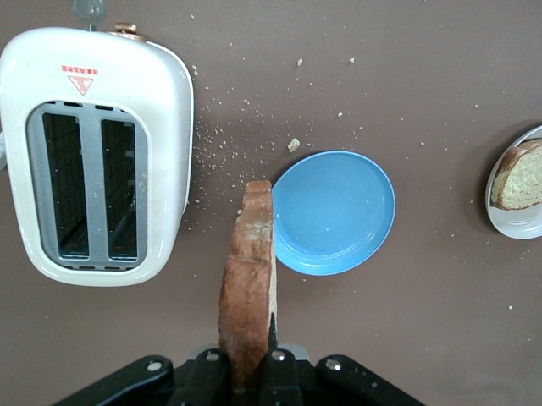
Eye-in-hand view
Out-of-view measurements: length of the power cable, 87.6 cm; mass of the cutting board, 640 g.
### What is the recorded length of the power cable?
The recorded length of the power cable is 87.6 cm.

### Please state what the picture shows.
The picture shows a gripper holding a slice of bread near a white toaster and two plates on a brown surface.

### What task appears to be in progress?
Moving a slice of bread.

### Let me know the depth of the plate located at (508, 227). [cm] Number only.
54

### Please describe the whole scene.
A black gripper holds a slice of bread upright above a brown surface, beside a blue plate. A white two-slot toaster stands on the left, and another piece of bread rests on a white plate at the right edge. Crumbs are scattered across the surface.

